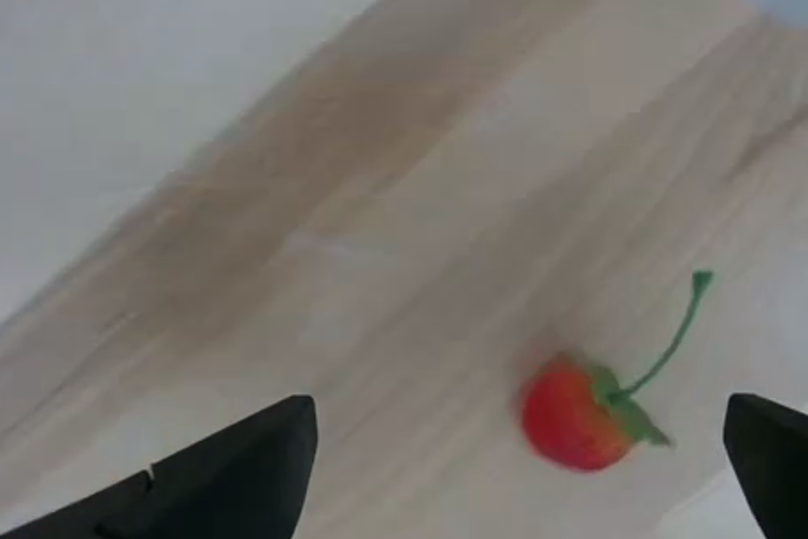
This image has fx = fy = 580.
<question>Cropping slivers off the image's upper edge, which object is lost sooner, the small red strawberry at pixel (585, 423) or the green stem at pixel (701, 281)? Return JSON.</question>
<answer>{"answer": "the green stem"}</answer>
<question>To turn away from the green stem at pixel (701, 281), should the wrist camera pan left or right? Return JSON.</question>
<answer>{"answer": "left"}</answer>
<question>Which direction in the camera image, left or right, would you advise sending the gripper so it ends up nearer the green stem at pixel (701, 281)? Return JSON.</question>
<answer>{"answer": "right"}</answer>
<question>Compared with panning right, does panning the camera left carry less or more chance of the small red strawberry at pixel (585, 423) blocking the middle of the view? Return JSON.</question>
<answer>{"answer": "less"}</answer>
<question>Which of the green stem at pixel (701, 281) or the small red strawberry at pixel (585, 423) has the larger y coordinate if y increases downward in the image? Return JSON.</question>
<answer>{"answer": "the small red strawberry"}</answer>
